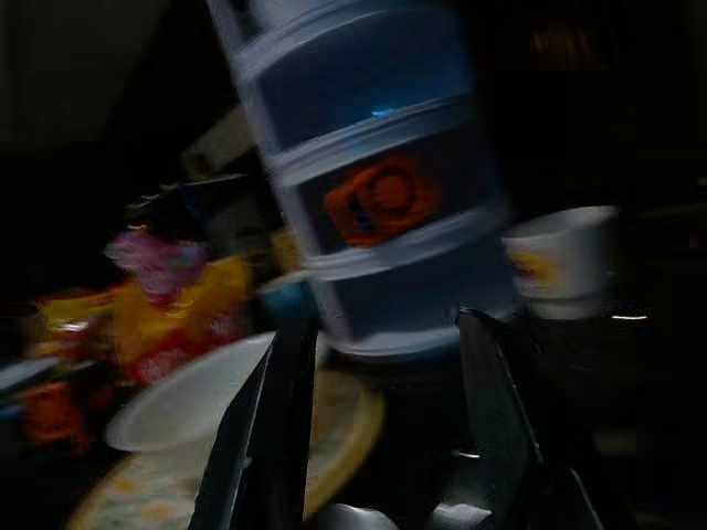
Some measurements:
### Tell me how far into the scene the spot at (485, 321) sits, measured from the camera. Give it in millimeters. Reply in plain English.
From the viewpoint of this photo, the spot at (485, 321) is 99 millimeters away.

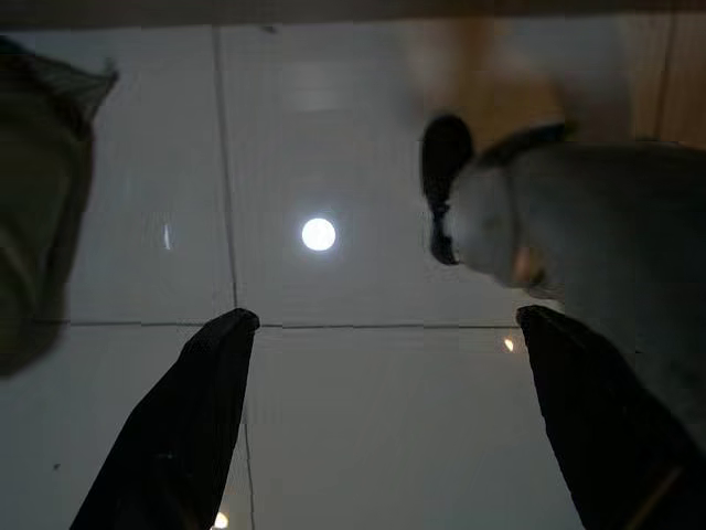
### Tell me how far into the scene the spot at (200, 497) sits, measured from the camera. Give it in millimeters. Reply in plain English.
From the viewpoint of this photo, the spot at (200, 497) is 73 millimeters away.

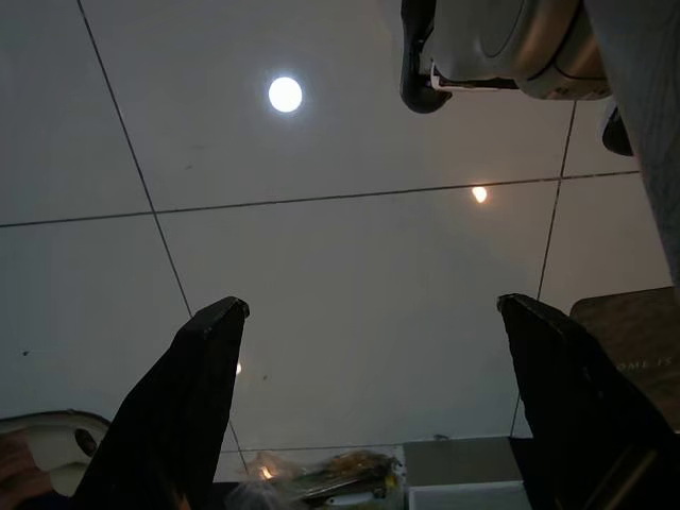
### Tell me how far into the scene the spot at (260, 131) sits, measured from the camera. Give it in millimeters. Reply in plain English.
From the viewpoint of this photo, the spot at (260, 131) is 574 millimeters away.

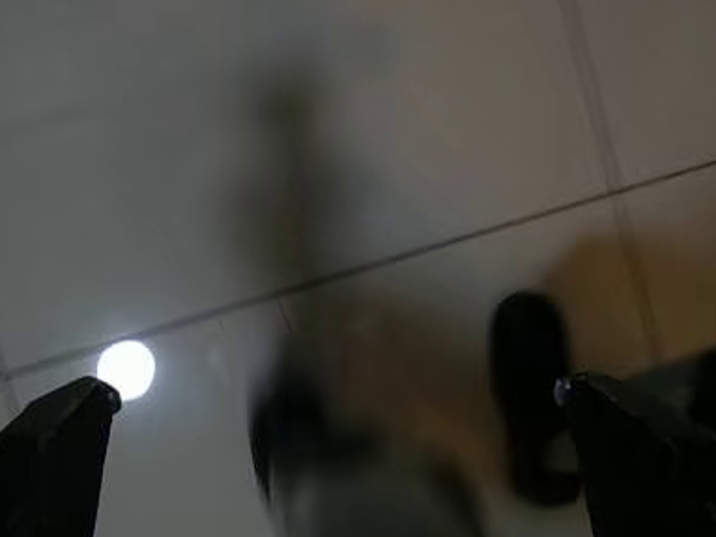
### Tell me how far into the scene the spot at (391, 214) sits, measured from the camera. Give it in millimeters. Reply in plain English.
From the viewpoint of this photo, the spot at (391, 214) is 709 millimeters away.

